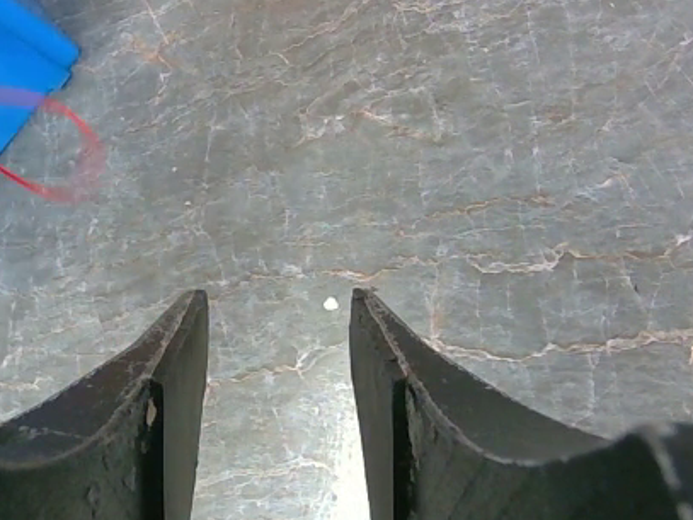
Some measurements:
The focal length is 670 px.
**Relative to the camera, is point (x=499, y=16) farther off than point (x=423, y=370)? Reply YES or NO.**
YES

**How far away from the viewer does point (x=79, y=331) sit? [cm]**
Point (x=79, y=331) sits 39.2 cm from the camera.

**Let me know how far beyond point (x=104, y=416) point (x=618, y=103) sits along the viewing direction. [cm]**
How much farther point (x=618, y=103) is than point (x=104, y=416) from the camera: 22.5 cm.

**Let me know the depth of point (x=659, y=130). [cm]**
From the viewpoint of this photo, point (x=659, y=130) is 29.7 cm away.

